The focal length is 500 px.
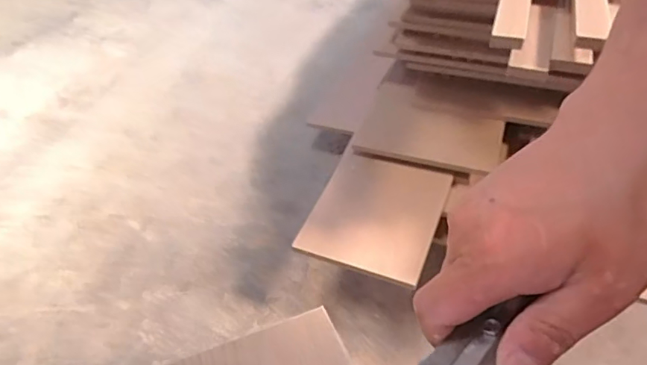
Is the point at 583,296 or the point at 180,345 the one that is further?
the point at 180,345

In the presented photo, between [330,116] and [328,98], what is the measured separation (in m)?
0.135

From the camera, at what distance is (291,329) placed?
0.797 feet

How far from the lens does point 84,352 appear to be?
45.76 inches

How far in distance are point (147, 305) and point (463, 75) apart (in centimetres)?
102.6

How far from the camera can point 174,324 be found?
1.235 m

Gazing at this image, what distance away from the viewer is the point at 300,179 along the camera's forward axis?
153.7 centimetres

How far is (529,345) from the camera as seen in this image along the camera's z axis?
0.209 metres

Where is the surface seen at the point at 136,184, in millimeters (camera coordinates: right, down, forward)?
(-611, 7, 1594)

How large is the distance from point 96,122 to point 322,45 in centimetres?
98.3

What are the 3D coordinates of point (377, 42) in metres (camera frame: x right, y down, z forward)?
(0.217, -0.567, 2.058)

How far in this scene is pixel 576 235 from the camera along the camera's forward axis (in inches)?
8.07

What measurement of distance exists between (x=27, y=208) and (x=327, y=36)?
1.404m

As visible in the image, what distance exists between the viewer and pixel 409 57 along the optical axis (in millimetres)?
1343

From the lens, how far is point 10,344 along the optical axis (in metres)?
1.175

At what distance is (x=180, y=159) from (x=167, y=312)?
599 mm

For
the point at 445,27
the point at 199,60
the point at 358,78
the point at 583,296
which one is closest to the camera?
the point at 583,296

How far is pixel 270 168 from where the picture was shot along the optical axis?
61.33 inches

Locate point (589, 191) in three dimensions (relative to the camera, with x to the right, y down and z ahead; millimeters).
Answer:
(108, 4, 212)

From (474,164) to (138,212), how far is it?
0.980m

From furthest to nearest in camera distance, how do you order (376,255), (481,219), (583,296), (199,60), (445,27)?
(199,60), (445,27), (376,255), (481,219), (583,296)

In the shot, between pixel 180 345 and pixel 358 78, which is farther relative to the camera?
pixel 358 78

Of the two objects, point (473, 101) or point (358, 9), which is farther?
point (358, 9)
